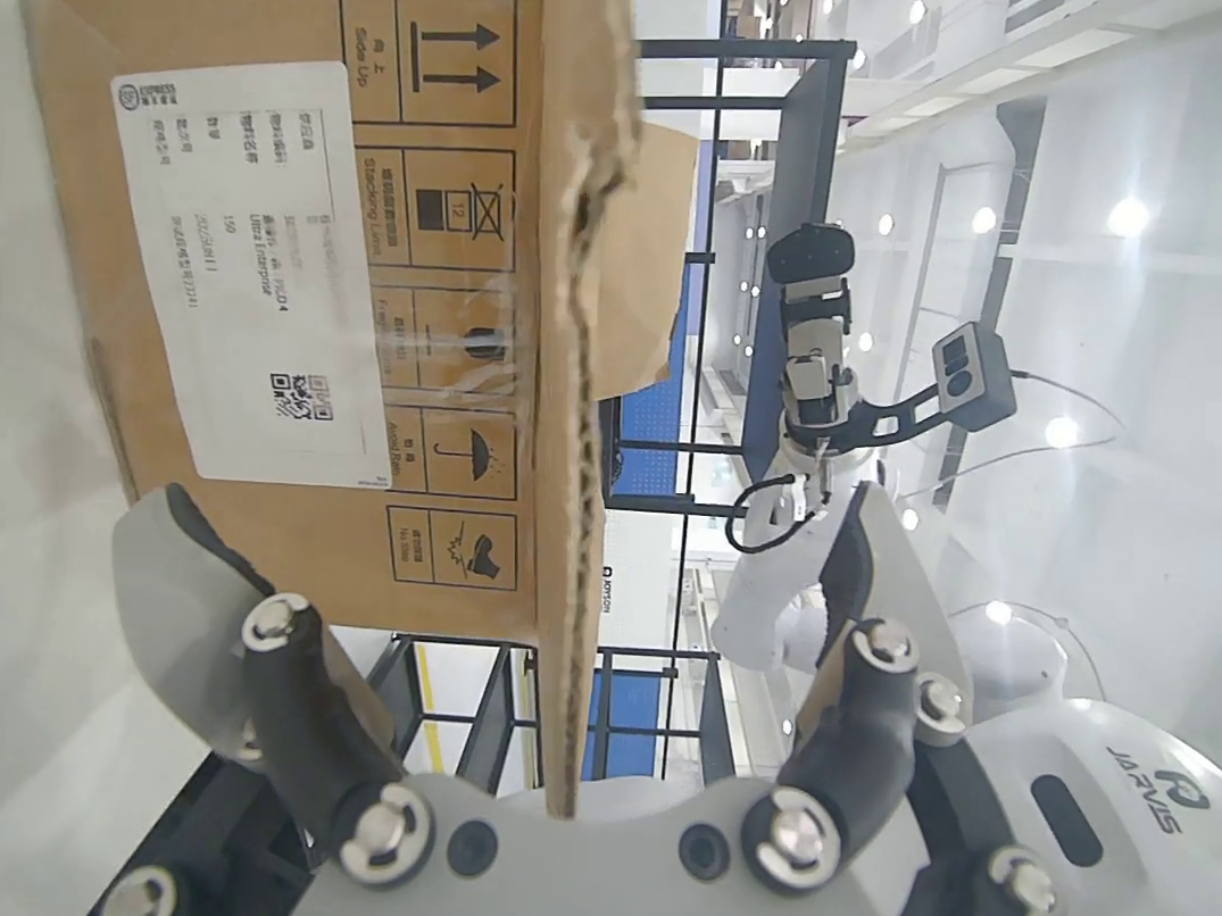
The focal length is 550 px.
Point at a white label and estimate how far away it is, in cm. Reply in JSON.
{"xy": [238, 161], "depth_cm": 15.2}
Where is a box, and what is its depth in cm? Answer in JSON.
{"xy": [343, 136], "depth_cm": 14.8}
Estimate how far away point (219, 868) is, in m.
0.068
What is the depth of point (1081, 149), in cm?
360.8
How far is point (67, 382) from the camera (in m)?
0.171
